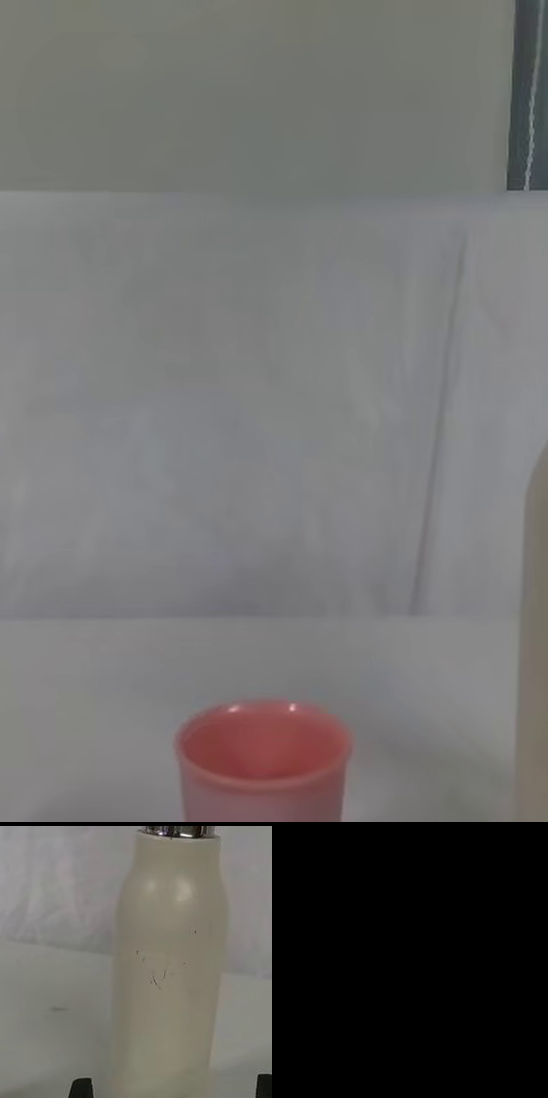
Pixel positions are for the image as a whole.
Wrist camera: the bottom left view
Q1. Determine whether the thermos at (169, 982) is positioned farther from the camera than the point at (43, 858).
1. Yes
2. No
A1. 2

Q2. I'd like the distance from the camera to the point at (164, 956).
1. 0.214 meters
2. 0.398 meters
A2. 1

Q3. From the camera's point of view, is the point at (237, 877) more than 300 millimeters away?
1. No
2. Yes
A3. 2

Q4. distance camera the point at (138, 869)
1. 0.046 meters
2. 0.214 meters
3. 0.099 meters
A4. 2

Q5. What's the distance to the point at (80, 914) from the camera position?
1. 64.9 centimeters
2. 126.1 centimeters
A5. 1

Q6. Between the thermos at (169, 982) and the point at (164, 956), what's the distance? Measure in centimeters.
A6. 1.5 centimeters

